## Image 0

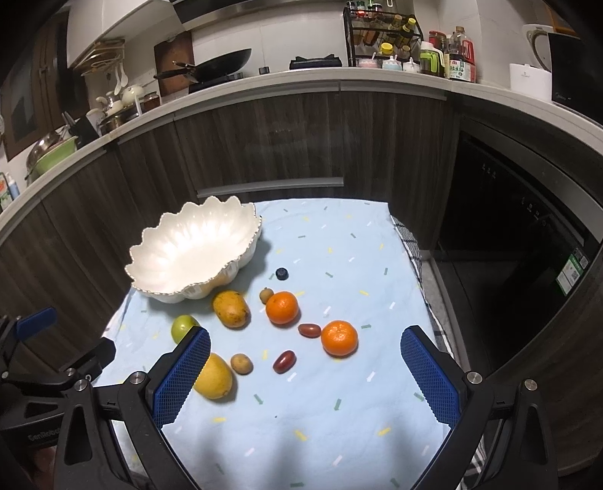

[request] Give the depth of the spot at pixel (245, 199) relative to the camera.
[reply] 89.0 centimetres
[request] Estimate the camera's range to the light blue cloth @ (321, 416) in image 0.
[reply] 21.2 centimetres
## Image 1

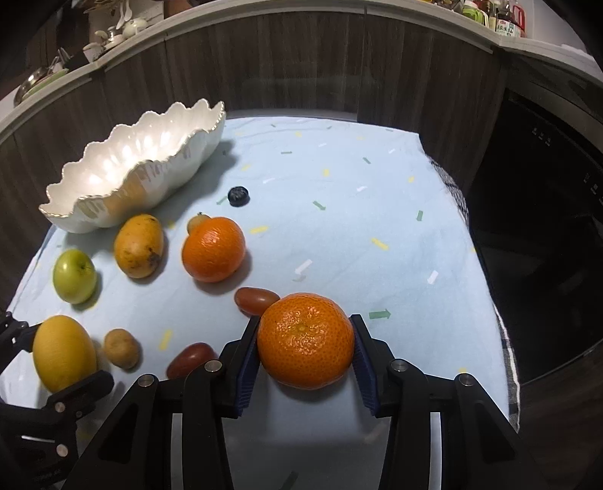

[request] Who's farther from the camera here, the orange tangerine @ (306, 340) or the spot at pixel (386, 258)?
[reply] the spot at pixel (386, 258)
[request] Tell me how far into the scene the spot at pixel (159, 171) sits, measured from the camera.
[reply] 17.3 centimetres
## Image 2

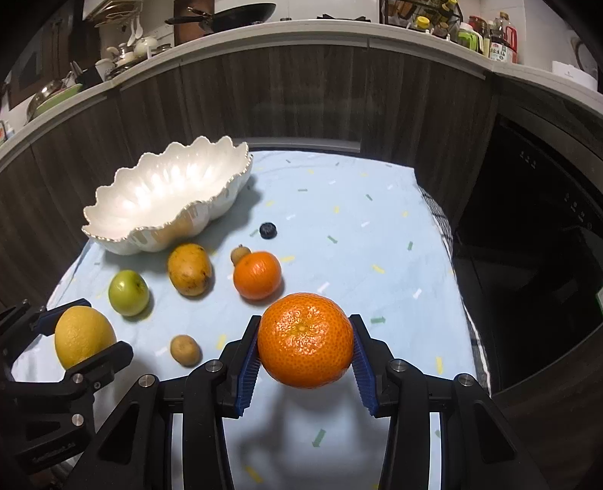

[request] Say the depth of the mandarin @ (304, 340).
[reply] 8.6 centimetres
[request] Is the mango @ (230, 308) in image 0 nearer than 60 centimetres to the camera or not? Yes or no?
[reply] yes
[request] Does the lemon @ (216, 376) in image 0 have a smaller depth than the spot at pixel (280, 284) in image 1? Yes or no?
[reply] no
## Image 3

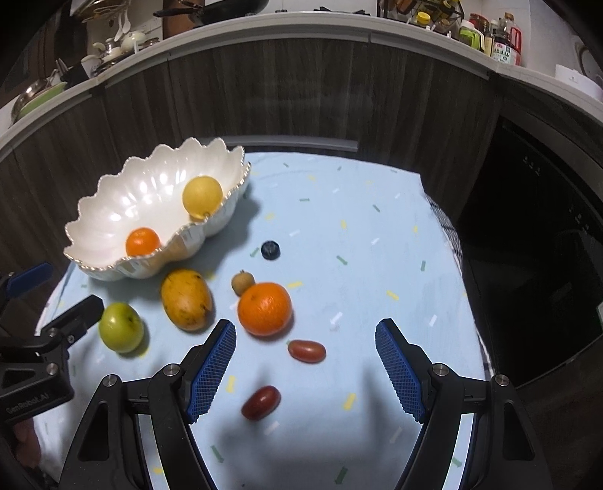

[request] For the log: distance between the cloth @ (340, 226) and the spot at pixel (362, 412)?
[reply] 21.4 centimetres
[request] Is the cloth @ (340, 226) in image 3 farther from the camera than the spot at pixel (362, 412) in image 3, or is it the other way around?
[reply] the cloth @ (340, 226) in image 3
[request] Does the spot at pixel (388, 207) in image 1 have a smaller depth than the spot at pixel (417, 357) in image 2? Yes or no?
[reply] no
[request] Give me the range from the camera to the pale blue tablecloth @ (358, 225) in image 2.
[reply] 29.4 centimetres
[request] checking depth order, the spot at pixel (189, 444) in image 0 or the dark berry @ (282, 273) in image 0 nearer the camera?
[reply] the spot at pixel (189, 444) in image 0
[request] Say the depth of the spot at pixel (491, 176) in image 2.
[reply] 50.1 centimetres
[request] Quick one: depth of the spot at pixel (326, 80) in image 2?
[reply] 54.4 centimetres
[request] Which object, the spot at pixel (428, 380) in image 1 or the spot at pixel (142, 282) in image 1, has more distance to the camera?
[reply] the spot at pixel (142, 282) in image 1
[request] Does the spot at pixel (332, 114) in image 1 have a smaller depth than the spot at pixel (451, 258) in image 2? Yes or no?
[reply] no
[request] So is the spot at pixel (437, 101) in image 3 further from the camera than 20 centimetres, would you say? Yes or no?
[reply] yes
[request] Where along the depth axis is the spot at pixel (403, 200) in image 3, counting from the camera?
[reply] 32.9 centimetres
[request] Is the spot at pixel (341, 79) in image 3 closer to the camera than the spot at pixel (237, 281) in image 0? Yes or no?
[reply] no
